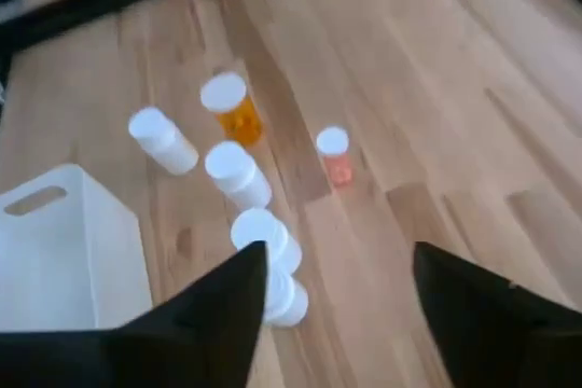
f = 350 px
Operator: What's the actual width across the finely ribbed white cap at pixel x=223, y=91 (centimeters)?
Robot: Approximately 4.5 centimeters.
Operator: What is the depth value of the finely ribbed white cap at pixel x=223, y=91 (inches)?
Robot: 13.1 inches from the camera.
